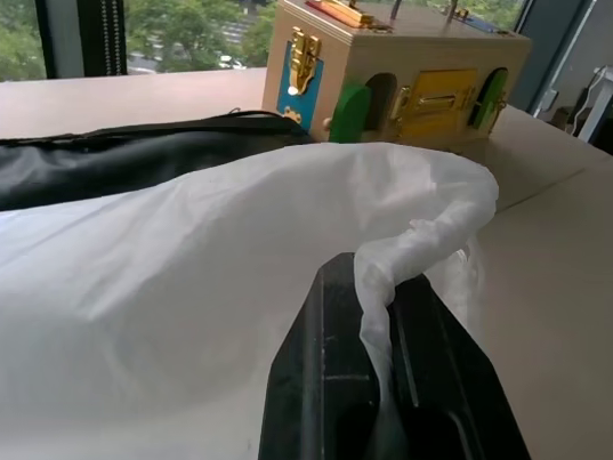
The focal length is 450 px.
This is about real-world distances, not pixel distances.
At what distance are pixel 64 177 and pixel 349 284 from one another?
0.283 m

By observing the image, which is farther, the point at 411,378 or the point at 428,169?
the point at 428,169

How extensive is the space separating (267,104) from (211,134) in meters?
0.137

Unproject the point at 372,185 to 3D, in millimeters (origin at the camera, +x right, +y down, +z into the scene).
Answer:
(17, -12, 118)

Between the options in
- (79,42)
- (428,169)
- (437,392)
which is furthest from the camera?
(79,42)

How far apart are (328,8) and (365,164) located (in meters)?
0.339

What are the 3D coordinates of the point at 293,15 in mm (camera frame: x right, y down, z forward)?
(-11, -197, 416)

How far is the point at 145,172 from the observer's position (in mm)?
323

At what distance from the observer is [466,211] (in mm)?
89

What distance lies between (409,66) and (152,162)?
236mm

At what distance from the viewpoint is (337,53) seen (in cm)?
37.4

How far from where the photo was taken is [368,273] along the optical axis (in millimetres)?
73

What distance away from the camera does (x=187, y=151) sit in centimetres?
34.4

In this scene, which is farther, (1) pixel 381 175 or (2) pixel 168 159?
(2) pixel 168 159

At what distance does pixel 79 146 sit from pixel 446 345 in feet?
1.063

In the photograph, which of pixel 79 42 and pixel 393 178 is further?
pixel 79 42

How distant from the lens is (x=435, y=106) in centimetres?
45.9

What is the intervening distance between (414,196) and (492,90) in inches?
18.30

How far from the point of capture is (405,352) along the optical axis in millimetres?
62

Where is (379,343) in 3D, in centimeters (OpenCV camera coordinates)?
(1.1, 1.6, 6.5)

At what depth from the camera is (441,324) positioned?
0.066 m

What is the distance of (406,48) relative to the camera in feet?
1.266

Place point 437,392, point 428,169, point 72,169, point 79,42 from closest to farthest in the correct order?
point 437,392
point 428,169
point 72,169
point 79,42
